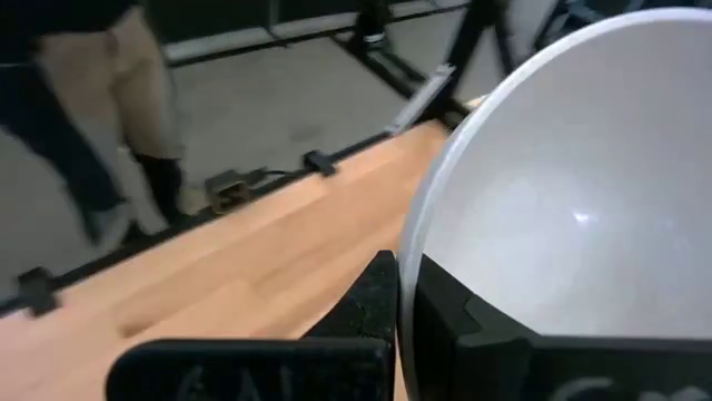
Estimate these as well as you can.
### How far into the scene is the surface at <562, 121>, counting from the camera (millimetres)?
119 mm.

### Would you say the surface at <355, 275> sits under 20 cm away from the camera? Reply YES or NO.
NO.

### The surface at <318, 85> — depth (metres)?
2.064 m.

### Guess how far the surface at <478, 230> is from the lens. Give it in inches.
4.9 in.

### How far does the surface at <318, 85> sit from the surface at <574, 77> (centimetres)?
207.7 cm.

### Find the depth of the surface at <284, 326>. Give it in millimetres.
405 mm.

